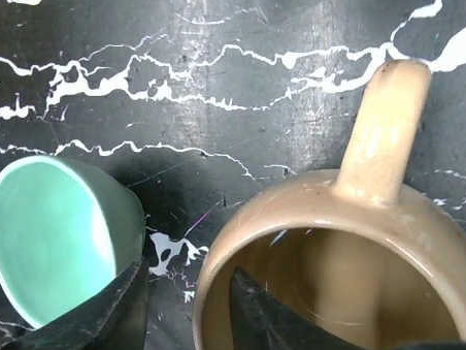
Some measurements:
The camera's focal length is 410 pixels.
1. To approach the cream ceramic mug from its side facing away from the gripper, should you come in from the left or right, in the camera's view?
right
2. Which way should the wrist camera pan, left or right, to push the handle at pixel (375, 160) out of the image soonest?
left
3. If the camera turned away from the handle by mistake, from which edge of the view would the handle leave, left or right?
right
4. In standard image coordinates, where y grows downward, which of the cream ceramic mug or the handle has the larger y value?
the cream ceramic mug
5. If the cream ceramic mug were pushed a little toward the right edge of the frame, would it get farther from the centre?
yes
